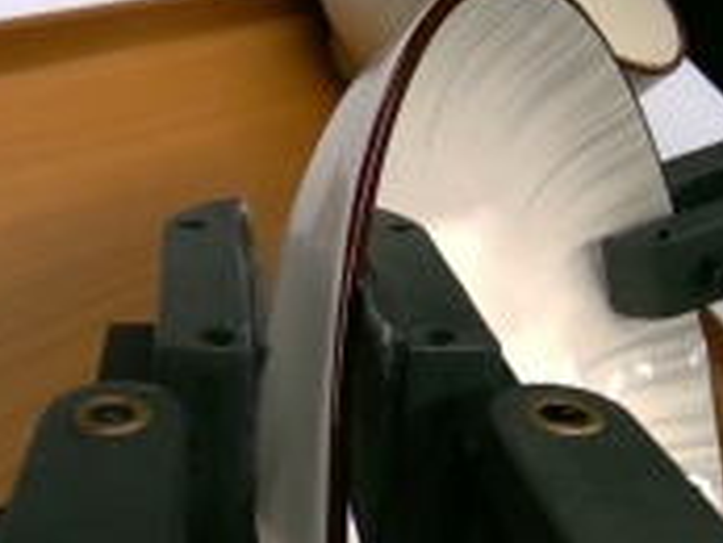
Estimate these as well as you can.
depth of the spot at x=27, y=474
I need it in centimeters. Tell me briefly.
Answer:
The depth is 6.4 cm.
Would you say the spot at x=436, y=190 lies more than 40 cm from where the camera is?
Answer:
no
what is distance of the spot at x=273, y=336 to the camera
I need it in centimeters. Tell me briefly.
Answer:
9.8 cm or so.
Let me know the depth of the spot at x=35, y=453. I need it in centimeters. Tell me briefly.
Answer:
Approximately 6.7 cm.
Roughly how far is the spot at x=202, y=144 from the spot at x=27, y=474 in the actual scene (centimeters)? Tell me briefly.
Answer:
Best guess: 17.6 cm.
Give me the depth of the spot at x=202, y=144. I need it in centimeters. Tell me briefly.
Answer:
The camera is 23.3 cm from the spot at x=202, y=144.
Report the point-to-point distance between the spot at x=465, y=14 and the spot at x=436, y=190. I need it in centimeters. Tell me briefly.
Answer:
Around 4.0 cm.
